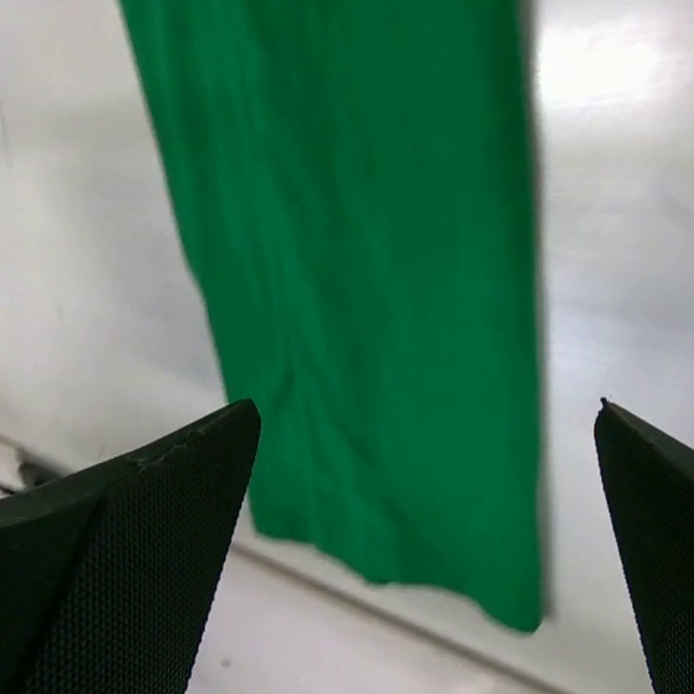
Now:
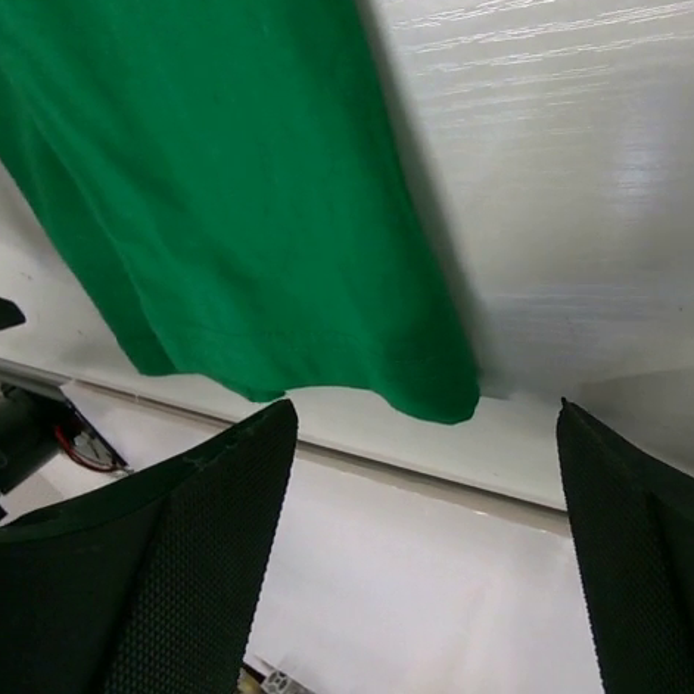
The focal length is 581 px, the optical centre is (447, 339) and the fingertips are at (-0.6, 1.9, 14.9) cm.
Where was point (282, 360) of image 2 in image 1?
[412, 567]
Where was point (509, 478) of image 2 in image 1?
[552, 674]
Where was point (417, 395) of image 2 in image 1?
[502, 606]
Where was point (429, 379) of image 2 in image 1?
[512, 597]
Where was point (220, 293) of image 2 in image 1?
[383, 517]
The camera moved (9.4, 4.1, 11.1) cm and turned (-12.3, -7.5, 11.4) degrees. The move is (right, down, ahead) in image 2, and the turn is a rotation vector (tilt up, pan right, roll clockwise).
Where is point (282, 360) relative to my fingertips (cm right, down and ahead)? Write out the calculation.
In image 1: (412, 567)
Lens distortion: small
Without the rotation = (412, 567) rotated by (12.3, 7.5, -11.4) degrees = (519, 429)
Parallax in x = 519 - 282 = 237 px
Pixels from centre = 519 - 447 = 72 px
Depth = (focal length * move right - pixels from centre * move ahead) / parallax = (581 * 9.4 - 72 * 11.1) / 237 = (5461.4 - 799.2) / 237 = 4662.2 / 237 = 19.7 cm
Right of the camera = (x - centre x) * depth / focal length = (282 - 447) * 19.7 / 581 = -5.6 cm
Down from the camera = (y - centre y) * depth / focal length = (360 - 339) * 19.7 / 581 = 0.7 cm
From the fingertips = (right, down, depth) - fingertips = (-5.6, 0.7, 19.7) - (-0.6, 1.9, 14.9) = (-5.0, -1.2, 4.8) cm
If I closed now, would that point be between the fingertips? no
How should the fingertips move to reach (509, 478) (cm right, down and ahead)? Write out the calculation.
In image 1: (552, 674)
Lens distortion: small
Without the rotation = (552, 674) rotated by (12.3, 7.5, -11.4) degrees = (669, 502)
Parallax in x = 669 - 509 = 160 px
Pixels from centre = 669 - 447 = 222 px
Depth = (focal length * move right - pixels from centre * move ahead) / parallax = (581 * 9.4 - 222 * 11.1) / 160 = (5461.4 - 2464.2) / 160 = 2997.2 / 160 = 18.7 cm
Right of the camera = (x - centre x) * depth / focal length = (509 - 447) * 18.7 / 581 = 2.0 cm
Down from the camera = (y - centre y) * depth / focal length = (478 - 339) * 18.7 / 581 = 4.5 cm
From the fingertips = (right, down, depth) - fingertips = (2.0, 4.5, 18.7) - (-0.6, 1.9, 14.9) = (2.6, 2.6, 3.8) cm
If I closed now, would that point be between the fingertips? no
